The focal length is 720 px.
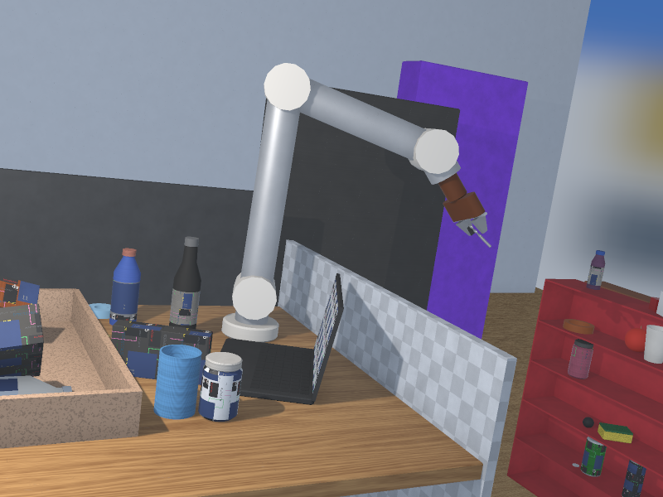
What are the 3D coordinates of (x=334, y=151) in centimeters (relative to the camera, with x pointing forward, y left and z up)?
(235.1, -1.0, 32.0)

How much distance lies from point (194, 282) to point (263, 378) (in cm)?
29.5

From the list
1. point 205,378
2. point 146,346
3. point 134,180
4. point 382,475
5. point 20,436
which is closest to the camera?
point 20,436

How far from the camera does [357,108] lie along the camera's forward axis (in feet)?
5.277

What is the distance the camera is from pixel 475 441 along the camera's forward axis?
1215 millimetres

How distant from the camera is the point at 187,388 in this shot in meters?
1.193

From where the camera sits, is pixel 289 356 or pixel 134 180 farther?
pixel 134 180

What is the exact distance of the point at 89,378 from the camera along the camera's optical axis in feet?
4.293

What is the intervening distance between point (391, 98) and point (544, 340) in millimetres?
1044

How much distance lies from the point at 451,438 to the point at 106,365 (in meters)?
0.628

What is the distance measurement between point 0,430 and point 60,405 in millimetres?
84

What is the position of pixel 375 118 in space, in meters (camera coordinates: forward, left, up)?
(1.617, -0.100, 0.295)

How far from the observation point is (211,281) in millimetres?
2014

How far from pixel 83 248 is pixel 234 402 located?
83.0 cm

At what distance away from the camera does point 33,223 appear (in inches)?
69.94

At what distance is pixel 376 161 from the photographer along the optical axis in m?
2.428

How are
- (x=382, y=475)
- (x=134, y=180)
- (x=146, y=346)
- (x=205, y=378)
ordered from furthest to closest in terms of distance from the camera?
(x=134, y=180) → (x=146, y=346) → (x=205, y=378) → (x=382, y=475)

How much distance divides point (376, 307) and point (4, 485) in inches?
32.03

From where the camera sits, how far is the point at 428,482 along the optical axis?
114.9 cm

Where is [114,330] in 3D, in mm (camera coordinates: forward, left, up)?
(1334, 404, -154)

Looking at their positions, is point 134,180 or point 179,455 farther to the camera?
point 134,180

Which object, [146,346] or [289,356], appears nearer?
[146,346]

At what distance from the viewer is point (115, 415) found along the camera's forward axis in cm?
109.2
